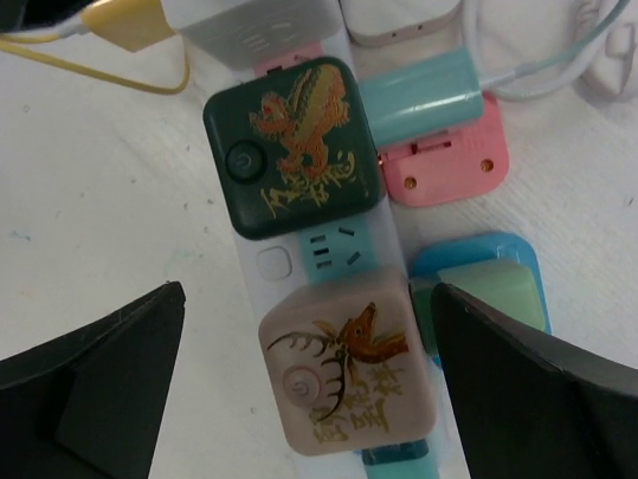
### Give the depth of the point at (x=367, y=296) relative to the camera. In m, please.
About 0.161 m.

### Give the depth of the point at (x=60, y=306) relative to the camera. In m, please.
About 0.289 m.

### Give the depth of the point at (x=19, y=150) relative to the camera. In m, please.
About 0.287 m.

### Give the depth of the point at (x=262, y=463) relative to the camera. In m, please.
About 0.270 m.

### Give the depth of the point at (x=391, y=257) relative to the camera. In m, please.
About 0.194 m.

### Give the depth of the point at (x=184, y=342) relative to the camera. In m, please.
About 0.274 m.

